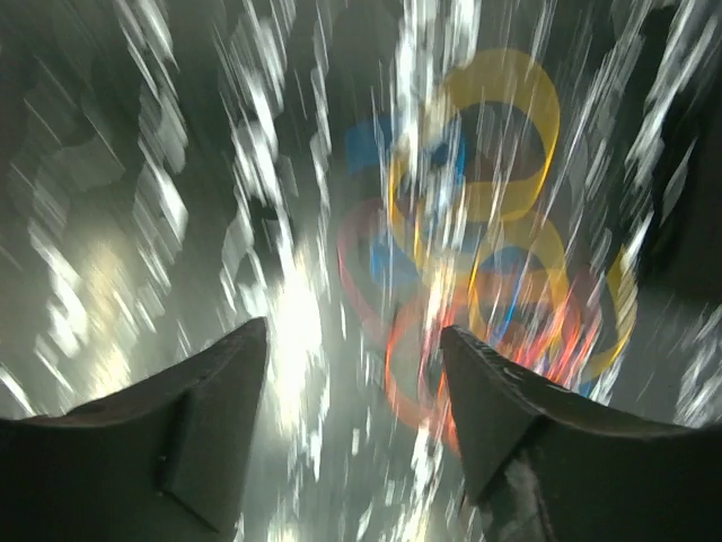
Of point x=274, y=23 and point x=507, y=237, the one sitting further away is point x=507, y=237.
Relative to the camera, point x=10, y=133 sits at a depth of 9.2 in.
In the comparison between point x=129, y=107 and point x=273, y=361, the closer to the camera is point x=129, y=107.
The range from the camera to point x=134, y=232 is 10.2 in.
